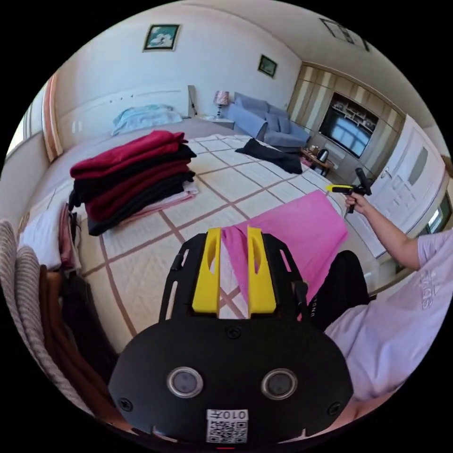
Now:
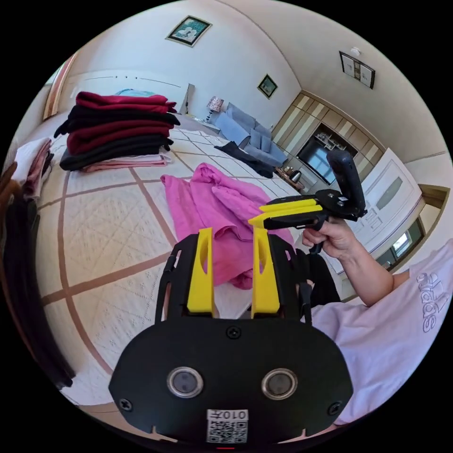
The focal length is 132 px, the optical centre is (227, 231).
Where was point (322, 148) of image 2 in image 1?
[343, 118]
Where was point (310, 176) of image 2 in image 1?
[337, 151]
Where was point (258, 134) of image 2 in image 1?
[274, 117]
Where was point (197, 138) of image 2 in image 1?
[216, 144]
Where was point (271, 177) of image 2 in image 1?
[300, 172]
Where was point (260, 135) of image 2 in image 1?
[276, 117]
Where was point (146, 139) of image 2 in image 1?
[167, 183]
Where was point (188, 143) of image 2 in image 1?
[208, 156]
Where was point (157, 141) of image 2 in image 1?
[178, 179]
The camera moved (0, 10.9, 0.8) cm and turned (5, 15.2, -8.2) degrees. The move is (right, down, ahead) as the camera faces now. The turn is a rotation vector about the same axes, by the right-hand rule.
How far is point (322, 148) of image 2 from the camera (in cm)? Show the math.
Match in image 1: (343, 118)
Lens distortion: too large to triangulate
Depth ≈ 256.4 cm
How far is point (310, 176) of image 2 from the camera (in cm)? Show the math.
Match in image 1: (337, 151)
Lens distortion: too large to triangulate
Depth ≈ 296.8 cm
